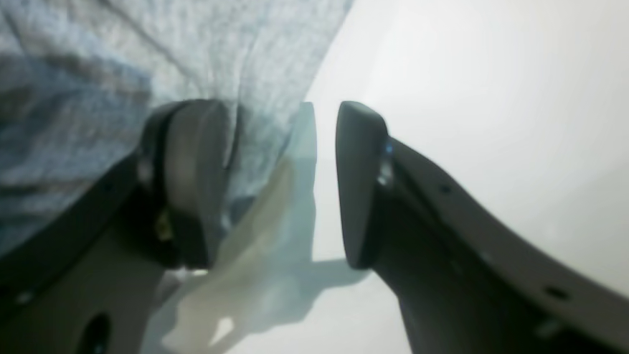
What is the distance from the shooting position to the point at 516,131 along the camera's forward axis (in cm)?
17.9

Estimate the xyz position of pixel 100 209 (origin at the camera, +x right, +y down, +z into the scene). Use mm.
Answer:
(-40, 6, 72)

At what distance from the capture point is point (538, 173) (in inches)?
7.70

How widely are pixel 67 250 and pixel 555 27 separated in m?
0.189

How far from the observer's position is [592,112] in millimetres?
193

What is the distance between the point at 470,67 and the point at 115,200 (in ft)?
0.454

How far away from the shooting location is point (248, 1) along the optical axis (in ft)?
0.377

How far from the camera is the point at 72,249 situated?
0.203ft

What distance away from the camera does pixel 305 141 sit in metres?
0.142

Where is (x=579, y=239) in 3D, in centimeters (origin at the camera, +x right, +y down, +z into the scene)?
(15.0, 3.5, 23.0)

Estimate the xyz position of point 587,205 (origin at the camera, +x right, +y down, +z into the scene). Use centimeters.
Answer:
(14.9, 1.5, 22.0)

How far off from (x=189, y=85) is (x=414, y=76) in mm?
84

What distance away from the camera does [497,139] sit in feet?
0.580

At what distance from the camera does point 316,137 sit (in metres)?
0.143

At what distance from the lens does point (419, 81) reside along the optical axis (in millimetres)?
151
